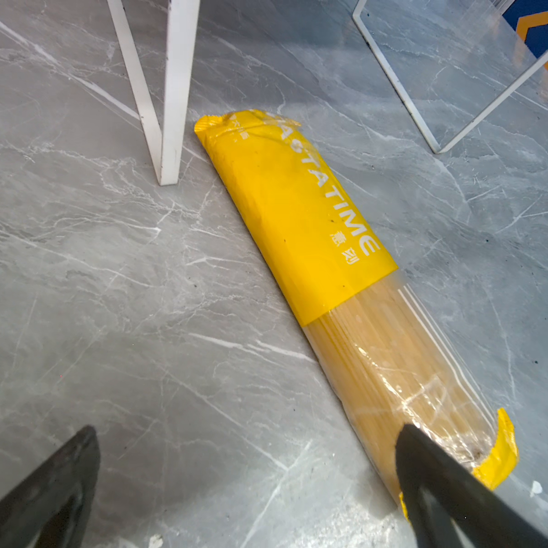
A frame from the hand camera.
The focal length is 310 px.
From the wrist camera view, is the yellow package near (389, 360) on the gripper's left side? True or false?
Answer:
false
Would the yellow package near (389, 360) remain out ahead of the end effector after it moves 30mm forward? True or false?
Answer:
true
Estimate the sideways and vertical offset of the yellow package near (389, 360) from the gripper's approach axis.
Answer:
79mm to the right; 36mm down
